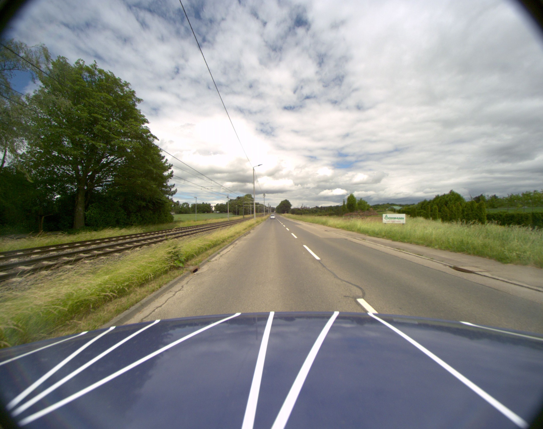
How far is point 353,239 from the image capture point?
1229 cm

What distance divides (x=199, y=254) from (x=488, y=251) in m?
10.1

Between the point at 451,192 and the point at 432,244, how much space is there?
165ft

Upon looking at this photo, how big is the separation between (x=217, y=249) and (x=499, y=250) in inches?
422

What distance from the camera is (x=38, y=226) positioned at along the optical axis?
708 inches

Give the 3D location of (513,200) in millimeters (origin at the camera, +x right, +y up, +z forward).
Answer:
(30060, 1993, 23775)

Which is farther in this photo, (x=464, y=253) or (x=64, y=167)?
(x=64, y=167)

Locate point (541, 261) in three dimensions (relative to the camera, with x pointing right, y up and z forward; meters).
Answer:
(7.26, -1.22, 5.16)

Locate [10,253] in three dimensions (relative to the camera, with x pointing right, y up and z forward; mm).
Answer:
(-13788, -1967, 10052)

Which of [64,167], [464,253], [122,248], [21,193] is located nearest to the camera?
[464,253]

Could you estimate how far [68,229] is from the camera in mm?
20112

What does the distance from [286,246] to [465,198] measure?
1891 inches

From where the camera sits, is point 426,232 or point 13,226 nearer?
point 426,232

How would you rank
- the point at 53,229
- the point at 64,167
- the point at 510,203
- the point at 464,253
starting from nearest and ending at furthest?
the point at 464,253 → the point at 53,229 → the point at 64,167 → the point at 510,203

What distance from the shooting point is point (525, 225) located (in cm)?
1254

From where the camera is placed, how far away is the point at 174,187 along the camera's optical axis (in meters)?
39.5

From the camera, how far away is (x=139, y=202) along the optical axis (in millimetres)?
27405

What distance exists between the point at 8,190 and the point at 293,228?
25.3 meters

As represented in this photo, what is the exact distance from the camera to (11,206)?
15211 millimetres

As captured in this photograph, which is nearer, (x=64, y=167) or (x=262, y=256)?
(x=262, y=256)

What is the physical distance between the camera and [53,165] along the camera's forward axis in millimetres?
19501

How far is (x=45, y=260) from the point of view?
25.8 feet

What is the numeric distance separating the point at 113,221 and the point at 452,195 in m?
64.0
